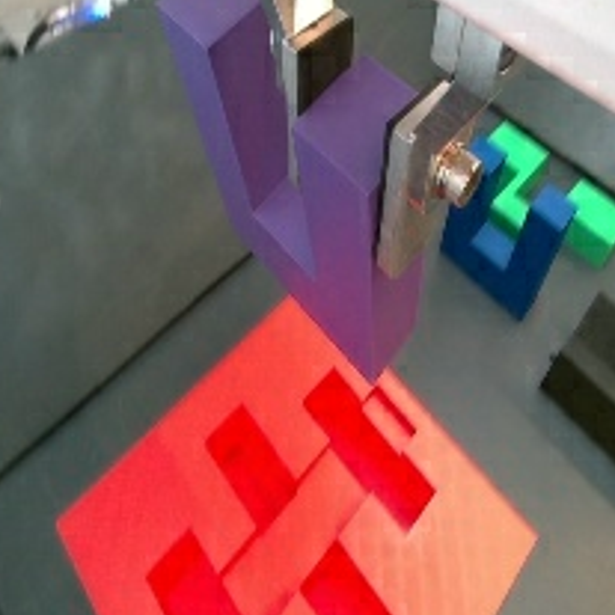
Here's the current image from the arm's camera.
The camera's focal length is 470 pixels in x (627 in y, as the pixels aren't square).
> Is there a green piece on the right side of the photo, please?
Yes, there is.
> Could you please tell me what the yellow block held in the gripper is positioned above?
The block in the gripper is actually purple, and it is above a red board with recessed slots.
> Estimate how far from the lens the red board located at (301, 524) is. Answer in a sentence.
Looking through the camera, the red board located at (301, 524) is about 12.8 inches away.
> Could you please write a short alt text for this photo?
A robot gripper holds a block above a board with cut-out slots, with more shaped pieces lying nearby.
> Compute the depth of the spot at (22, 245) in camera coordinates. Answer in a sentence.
By my estimate, the spot at (22, 245) is 15.1 inches from the camera.
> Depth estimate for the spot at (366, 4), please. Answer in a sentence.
The spot at (366, 4) is at a depth of 21.2 inches.
